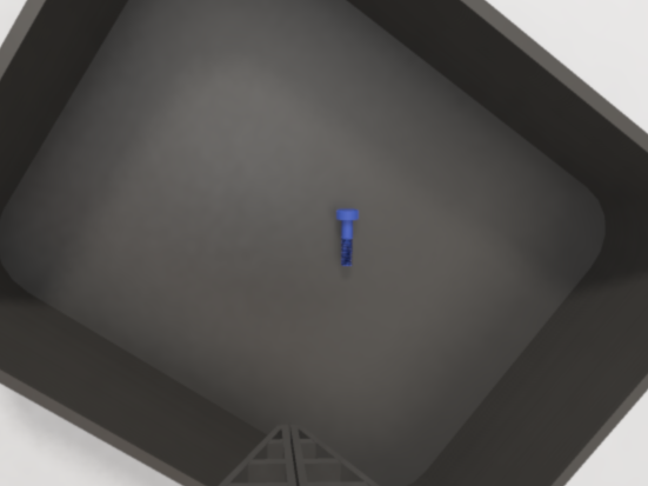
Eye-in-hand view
Operator: Distance of the bolt at [347, 233] from the lens, in cm? Return JSON.
Robot: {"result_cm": 24.8}
Operator: Distance of the bin at [215, 238] from the lens, in cm? Return JSON.
Robot: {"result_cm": 24.6}
Operator: Distance of the surface at [211, 93] from the lens, in cm? Return JSON.
Robot: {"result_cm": 23.2}
Operator: Distance of the surface at [362, 228] from the lens, in cm? Return JSON.
Robot: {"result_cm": 25.8}
